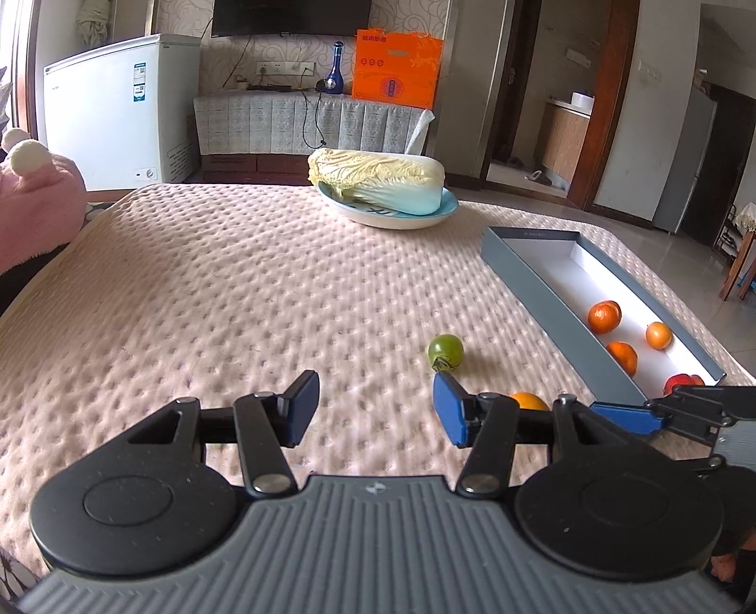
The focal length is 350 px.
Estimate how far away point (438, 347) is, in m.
0.261
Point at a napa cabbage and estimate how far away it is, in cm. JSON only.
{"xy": [378, 180], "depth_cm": 45.7}
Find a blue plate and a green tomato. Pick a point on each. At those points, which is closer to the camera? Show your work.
Blue plate: pixel (444, 213), depth ≈ 45.5 cm
Green tomato: pixel (445, 351), depth ≈ 25.8 cm
Depths: 25.8 < 45.5
Answer: green tomato
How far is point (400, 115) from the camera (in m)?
1.574
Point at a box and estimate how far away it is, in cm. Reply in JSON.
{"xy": [534, 284], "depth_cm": 33.3}
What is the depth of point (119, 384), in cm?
20.4
